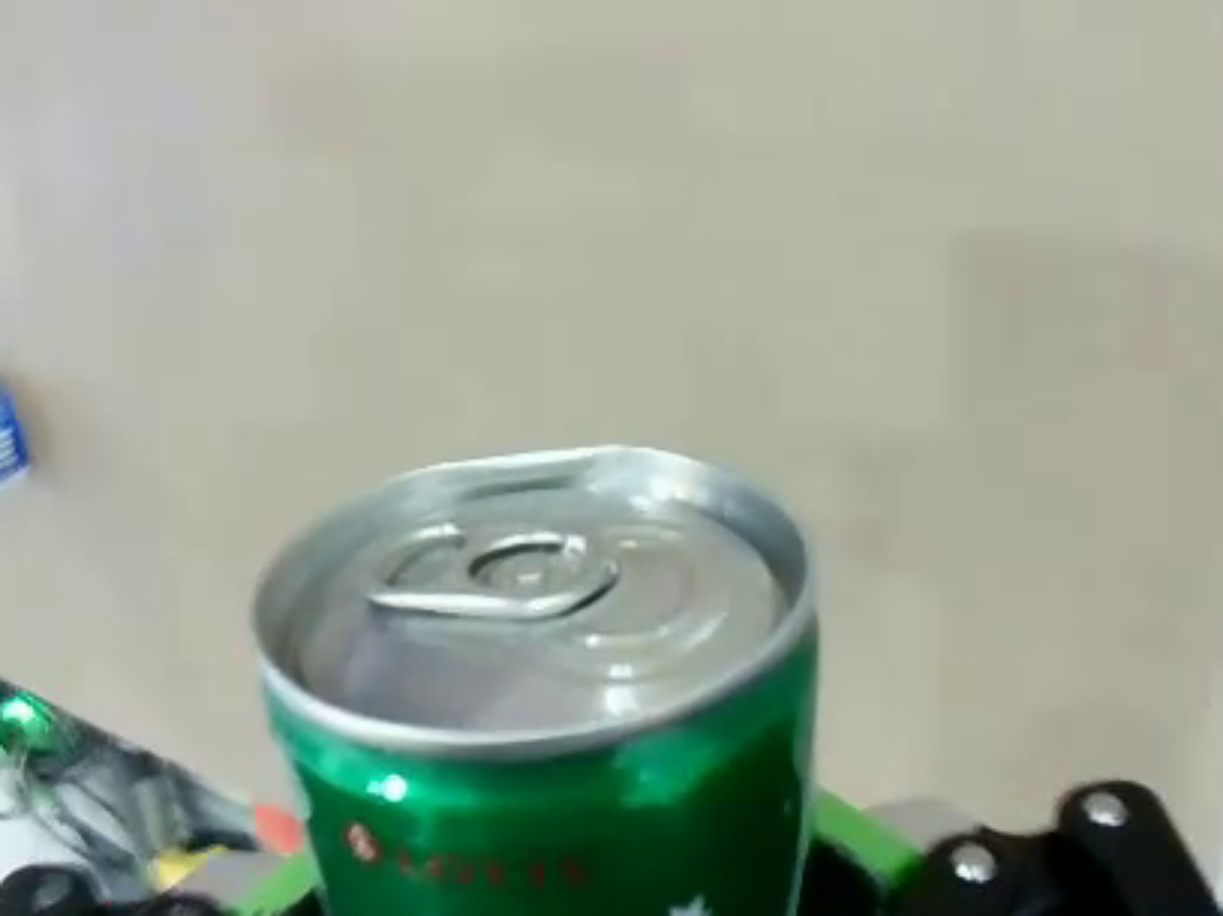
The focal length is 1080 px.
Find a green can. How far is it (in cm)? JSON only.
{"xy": [542, 662], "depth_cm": 9.4}
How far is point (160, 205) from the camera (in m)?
0.31
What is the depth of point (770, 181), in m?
0.20
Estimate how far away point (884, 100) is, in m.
0.18
